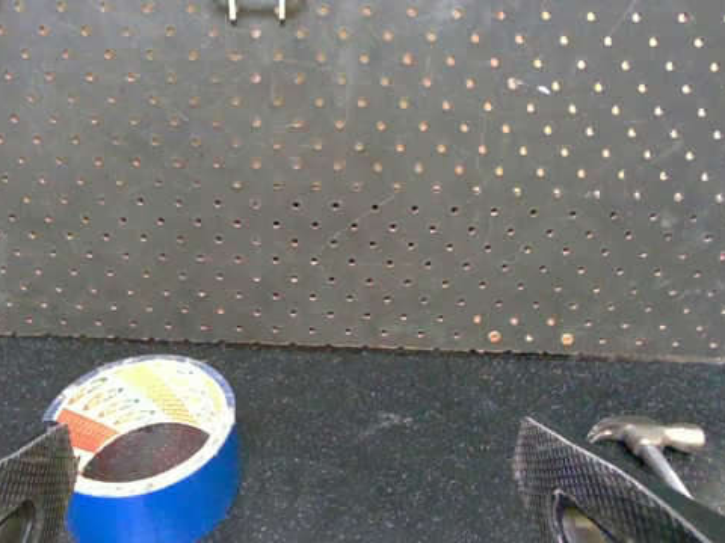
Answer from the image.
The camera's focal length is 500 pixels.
Assuming the lens faces south, is the tape roll at x=144, y=409 east or west of the hammer at x=638, y=430?
a) east b) west
a) east
If a scanner swept across the photo starting from its right edge, which would it reach first, the hammer at x=638, y=430 or the tape roll at x=144, y=409?
a) the tape roll b) the hammer
b) the hammer
